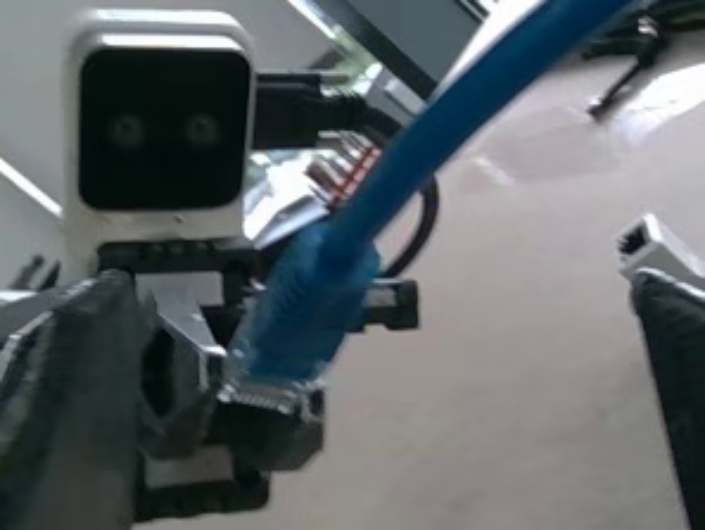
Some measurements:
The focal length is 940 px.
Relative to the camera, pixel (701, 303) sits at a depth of 9.1 cm.
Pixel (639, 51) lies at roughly 52.2 cm from the camera.
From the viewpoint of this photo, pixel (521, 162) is 55.8 cm away.
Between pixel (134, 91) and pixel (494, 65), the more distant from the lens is pixel (134, 91).
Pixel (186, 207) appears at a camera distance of 23.5 cm.
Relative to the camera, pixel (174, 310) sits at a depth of 21.1 cm.
